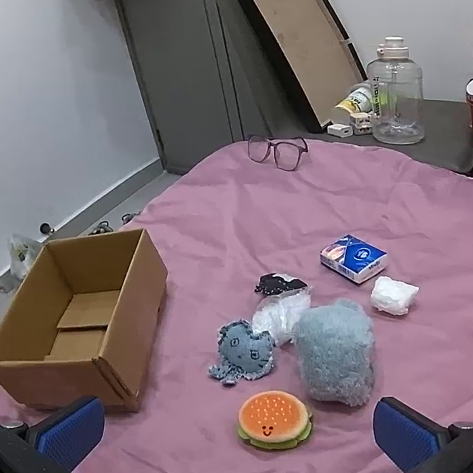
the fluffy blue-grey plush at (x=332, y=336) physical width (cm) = 6
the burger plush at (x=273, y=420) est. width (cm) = 6
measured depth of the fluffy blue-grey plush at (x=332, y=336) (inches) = 13
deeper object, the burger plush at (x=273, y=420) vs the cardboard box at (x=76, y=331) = cardboard box
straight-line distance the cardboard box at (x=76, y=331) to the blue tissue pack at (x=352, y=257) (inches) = 14
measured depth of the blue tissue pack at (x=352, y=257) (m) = 0.49
